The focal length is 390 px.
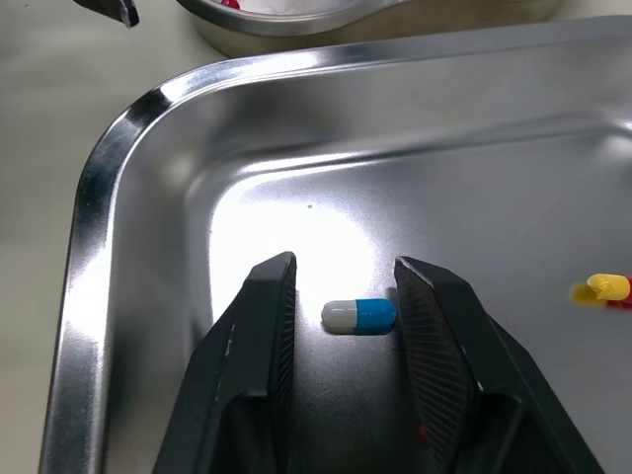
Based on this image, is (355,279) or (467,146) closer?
(355,279)

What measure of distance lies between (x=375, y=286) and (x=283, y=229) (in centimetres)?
3.3

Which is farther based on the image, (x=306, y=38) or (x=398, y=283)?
(x=306, y=38)

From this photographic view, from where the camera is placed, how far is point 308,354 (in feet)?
0.337

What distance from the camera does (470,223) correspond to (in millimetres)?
122

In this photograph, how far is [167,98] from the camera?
0.114 m

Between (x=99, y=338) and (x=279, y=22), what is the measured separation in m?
0.118

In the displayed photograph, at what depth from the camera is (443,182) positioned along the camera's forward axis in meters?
0.129

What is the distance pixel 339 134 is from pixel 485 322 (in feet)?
0.272

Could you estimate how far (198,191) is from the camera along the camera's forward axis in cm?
12.0

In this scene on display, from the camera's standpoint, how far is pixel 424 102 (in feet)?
0.423

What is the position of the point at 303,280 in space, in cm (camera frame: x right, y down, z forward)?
(-0.3, 1.2, 11.2)

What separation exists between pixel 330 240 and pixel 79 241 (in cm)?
6.7

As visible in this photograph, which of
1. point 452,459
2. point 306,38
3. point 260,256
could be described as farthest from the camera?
point 306,38

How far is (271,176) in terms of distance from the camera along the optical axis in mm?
127

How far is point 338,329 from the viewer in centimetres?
10.6

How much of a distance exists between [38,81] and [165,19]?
58 mm

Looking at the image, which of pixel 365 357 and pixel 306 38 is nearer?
pixel 365 357

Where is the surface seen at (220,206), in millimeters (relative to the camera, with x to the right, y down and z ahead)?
(-30, -10, 122)

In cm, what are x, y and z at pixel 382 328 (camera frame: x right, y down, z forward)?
(1.9, 2.4, 10.6)

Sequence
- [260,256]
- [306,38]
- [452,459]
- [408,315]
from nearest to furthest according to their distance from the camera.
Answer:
[452,459] < [408,315] < [260,256] < [306,38]

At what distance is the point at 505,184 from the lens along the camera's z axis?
0.424 feet

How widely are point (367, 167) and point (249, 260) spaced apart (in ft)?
0.166
